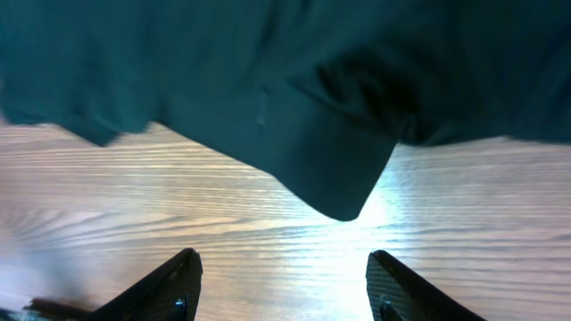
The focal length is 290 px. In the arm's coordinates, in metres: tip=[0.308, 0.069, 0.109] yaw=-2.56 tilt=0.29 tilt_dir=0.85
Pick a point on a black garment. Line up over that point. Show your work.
Black garment: at (298, 83)
Where the gripper would land: (329, 140)
Gap right in the picture ≈ -0.022 m
Gap up in the picture ≈ 0.032 m
Picture right, in the arm's axes = (cos(yaw), sin(yaw)) = (cos(-2.56), sin(-2.56)) = (-0.836, -0.549)
Picture up, in the arm's axes = (-sin(yaw), cos(yaw)) = (0.549, -0.836)
Move = gap right × picture right + gap up × picture up = -0.022 × (-0.836, -0.549) + 0.032 × (0.549, -0.836) = (0.036, -0.015) m
Goal = tip + move = (0.308, 0.069) + (0.036, -0.015) = (0.344, 0.054) m
Length of the move = √(0.036² + (-0.015)²) = 0.039 m
Lined up before moving (within 0.02 m)? 0.039 ≥ 0.02, so no
